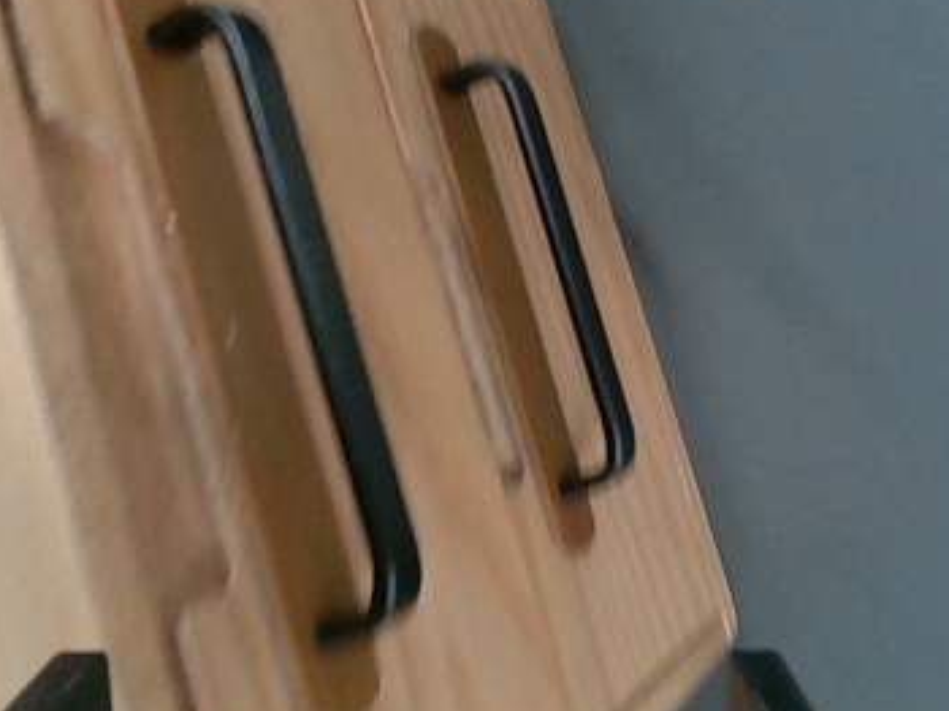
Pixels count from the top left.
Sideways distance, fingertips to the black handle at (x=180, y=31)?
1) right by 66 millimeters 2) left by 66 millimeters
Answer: 2
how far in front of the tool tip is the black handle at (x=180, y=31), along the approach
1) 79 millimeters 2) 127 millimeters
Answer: 2
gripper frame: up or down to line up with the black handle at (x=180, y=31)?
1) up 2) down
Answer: 1
